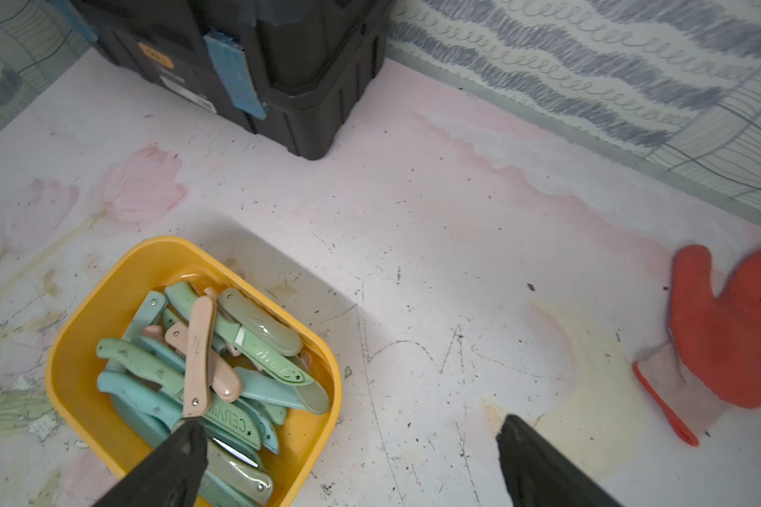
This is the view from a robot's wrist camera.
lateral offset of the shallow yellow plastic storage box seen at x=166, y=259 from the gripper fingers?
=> left: 19.2 cm
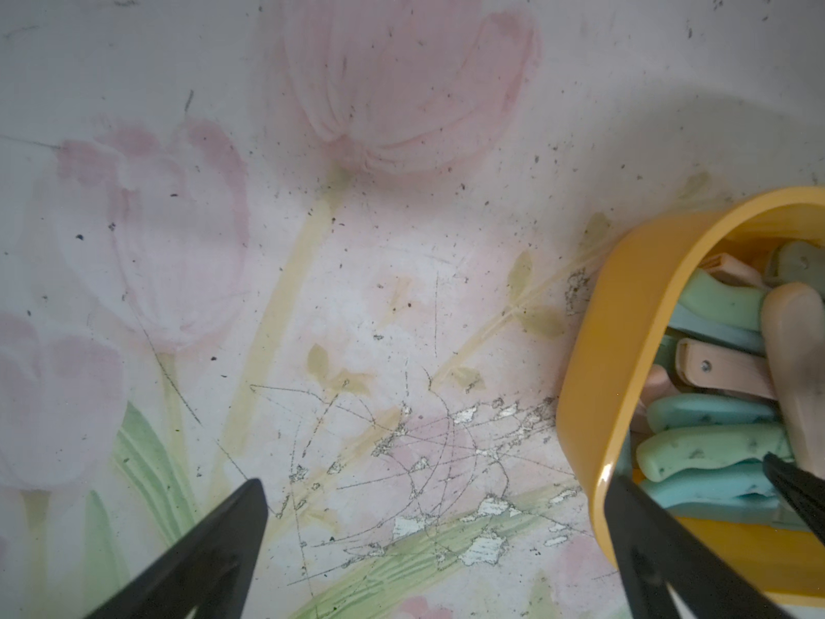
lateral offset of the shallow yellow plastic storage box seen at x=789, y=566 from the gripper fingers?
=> right: 17.8 cm
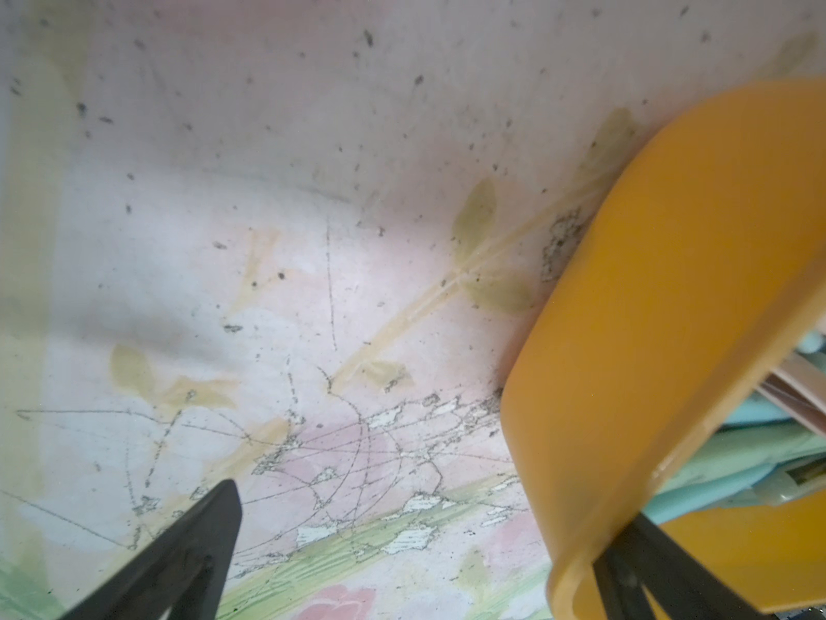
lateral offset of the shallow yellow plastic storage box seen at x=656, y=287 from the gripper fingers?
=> right: 5.4 cm
